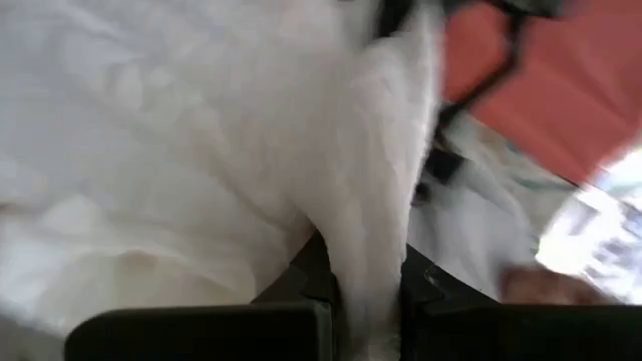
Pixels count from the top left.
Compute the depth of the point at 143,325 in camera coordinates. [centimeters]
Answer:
3.5
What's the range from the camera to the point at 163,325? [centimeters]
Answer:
3.5
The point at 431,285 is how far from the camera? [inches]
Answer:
2.5
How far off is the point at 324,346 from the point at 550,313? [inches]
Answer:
1.0
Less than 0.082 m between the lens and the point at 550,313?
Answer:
yes
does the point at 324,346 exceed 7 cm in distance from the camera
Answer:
no
